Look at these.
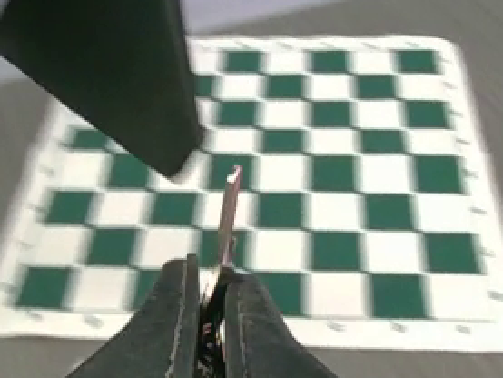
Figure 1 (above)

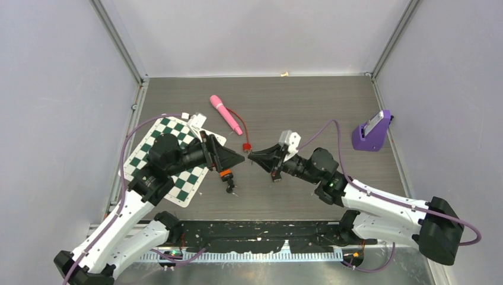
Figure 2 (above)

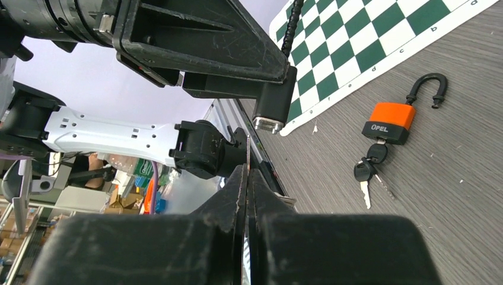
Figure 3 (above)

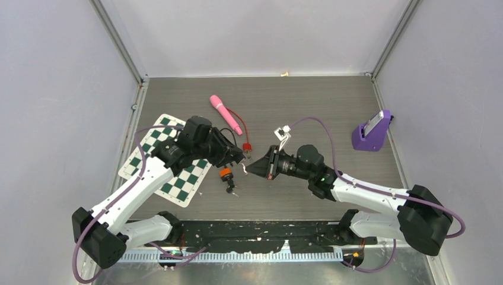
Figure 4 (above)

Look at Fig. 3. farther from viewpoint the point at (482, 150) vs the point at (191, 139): the point at (191, 139)
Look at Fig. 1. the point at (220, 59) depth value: 68.6 centimetres
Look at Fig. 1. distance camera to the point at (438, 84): 65.0 centimetres
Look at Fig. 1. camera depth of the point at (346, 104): 63.3 centimetres
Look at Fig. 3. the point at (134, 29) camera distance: 12.6 centimetres
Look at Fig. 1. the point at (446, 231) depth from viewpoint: 52.5 centimetres
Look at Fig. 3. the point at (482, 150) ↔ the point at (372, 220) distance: 26.6 centimetres
